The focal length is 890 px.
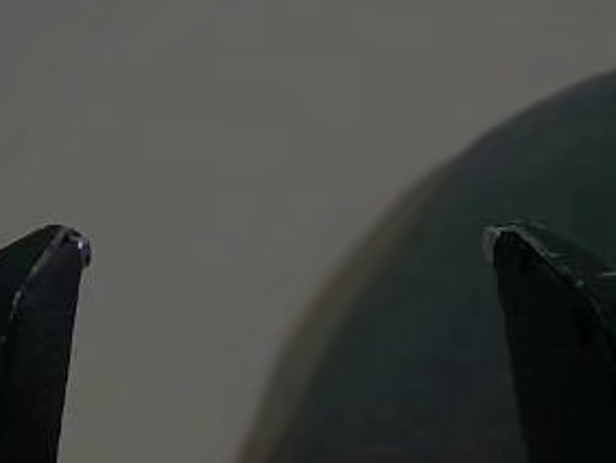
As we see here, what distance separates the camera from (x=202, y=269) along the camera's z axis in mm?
478

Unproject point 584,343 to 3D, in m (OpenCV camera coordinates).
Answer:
(0.027, 0.011, 0.091)

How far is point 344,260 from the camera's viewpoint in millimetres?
494

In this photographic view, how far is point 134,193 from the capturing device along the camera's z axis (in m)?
0.51

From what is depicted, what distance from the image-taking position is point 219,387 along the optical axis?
1.407 ft

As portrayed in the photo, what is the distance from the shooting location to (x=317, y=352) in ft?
1.47

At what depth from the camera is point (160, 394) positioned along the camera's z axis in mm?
423

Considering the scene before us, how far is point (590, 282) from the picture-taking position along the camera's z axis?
0.10 metres

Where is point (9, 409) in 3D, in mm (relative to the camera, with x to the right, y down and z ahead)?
(-28, 17, 82)

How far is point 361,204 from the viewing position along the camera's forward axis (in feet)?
1.72

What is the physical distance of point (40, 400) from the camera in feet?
0.30

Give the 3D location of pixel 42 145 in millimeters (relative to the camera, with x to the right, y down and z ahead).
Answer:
(-163, -53, 533)
